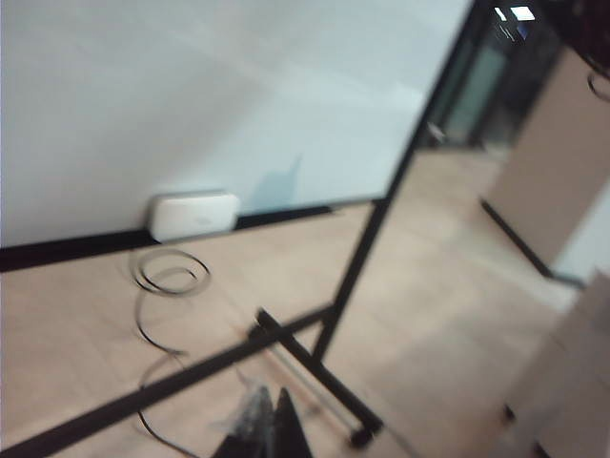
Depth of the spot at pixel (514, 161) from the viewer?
10.4 feet
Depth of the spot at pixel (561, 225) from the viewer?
8.4 feet
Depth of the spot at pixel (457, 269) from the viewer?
7.8 feet
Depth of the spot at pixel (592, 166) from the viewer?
8.0 feet
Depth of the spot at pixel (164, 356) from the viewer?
4.2 feet
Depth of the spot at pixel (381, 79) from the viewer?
2.5 feet
